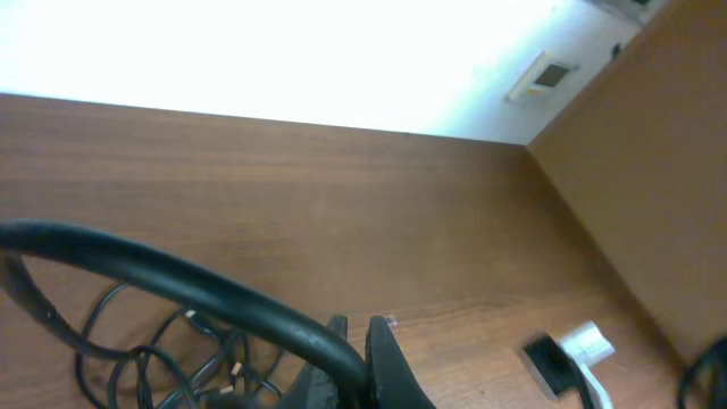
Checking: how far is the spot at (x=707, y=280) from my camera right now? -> 74.0 centimetres.
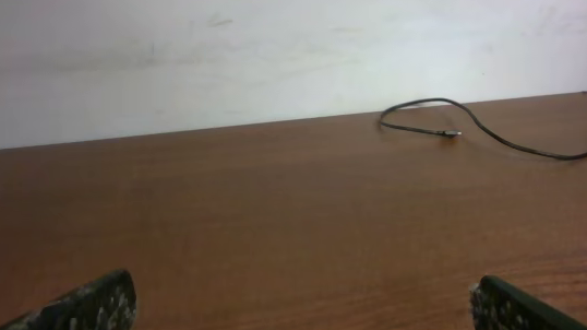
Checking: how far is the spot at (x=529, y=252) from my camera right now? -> 31.8 centimetres.
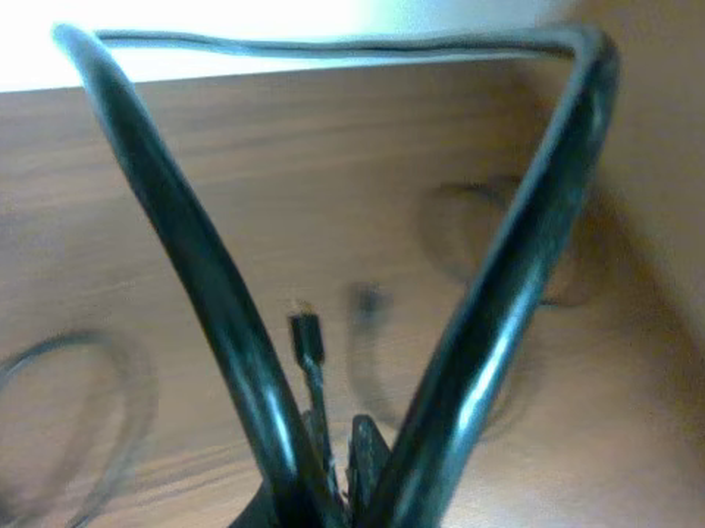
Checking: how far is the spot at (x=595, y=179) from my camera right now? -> 61.6 centimetres.
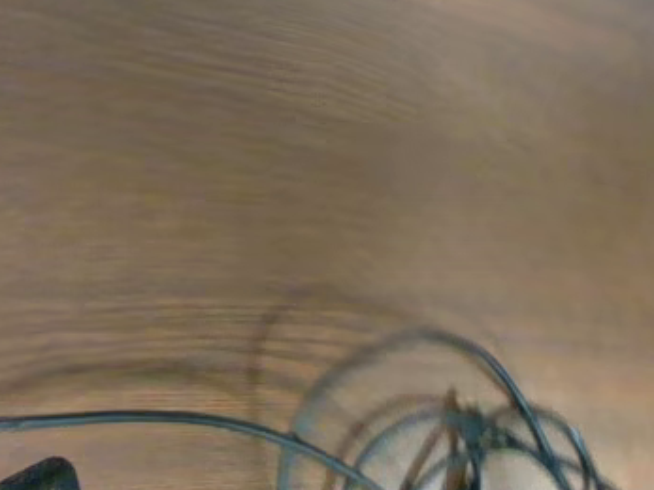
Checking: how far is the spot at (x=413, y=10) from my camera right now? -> 46.0 centimetres.
